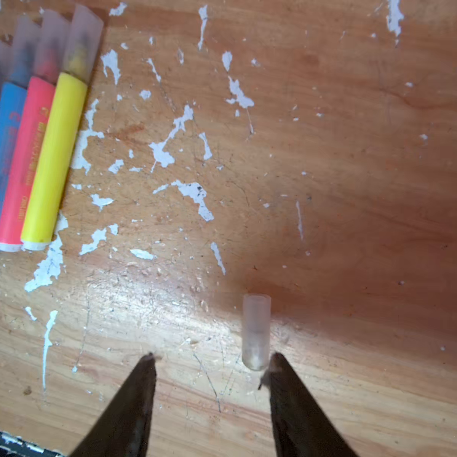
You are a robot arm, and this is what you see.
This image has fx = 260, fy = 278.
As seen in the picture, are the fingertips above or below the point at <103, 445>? Above.
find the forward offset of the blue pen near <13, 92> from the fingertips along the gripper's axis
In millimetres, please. About 106 mm.
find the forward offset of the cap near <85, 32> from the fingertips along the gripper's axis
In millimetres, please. About 116 mm.
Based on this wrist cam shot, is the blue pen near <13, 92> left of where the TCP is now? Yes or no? Yes.
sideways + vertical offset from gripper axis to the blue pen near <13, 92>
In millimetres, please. Left 114 mm / up 83 mm.
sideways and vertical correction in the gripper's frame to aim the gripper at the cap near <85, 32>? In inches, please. Left 2.8 in / up 4.4 in.
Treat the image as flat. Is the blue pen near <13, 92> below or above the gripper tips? Above.
